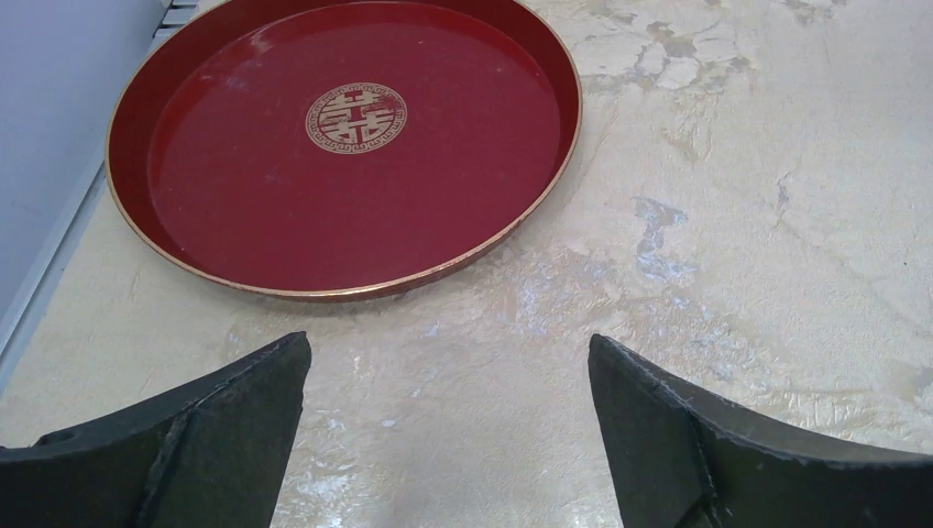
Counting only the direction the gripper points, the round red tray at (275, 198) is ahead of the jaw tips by 147 millimetres.
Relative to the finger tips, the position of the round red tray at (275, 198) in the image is higher.
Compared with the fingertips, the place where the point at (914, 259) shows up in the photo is higher.
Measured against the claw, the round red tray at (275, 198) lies left.
